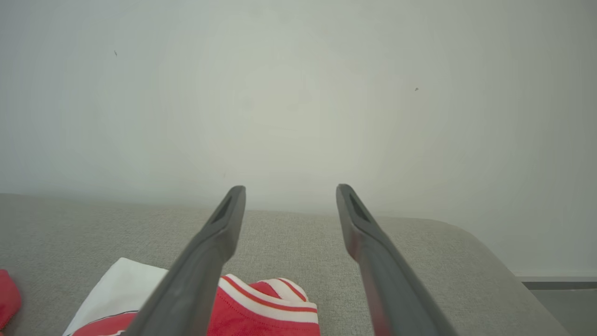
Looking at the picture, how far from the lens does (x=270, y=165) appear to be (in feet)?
1.659

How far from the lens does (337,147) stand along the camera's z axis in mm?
483

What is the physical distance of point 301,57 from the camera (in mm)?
418

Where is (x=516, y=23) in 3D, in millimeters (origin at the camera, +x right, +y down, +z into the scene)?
(375, -282, 377)

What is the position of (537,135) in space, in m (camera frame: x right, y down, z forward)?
(0.485, -0.102, 0.450)

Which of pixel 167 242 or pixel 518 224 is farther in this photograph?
pixel 518 224

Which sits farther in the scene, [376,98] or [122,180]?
[122,180]

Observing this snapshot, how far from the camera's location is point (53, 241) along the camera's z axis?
0.996 feet

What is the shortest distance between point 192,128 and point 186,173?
0.352ft

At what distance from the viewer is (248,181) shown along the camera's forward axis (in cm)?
52.3

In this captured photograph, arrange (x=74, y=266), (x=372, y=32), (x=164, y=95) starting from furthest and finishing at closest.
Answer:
(x=164, y=95), (x=372, y=32), (x=74, y=266)

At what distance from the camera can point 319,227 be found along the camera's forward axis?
0.362 m

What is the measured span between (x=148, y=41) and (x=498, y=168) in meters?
0.750

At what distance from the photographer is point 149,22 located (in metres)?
0.401

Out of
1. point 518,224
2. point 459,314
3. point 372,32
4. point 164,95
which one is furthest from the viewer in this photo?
point 518,224

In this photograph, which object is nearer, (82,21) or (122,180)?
(82,21)

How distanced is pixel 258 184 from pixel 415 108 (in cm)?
36.0

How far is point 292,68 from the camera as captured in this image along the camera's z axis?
426 millimetres

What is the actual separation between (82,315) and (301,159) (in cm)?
40.1

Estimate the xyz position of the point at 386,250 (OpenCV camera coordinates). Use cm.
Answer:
(2.9, 2.2, 7.7)

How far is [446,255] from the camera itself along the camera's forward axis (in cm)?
32.4

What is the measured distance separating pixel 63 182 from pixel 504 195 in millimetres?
1048

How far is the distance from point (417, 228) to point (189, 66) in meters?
0.505
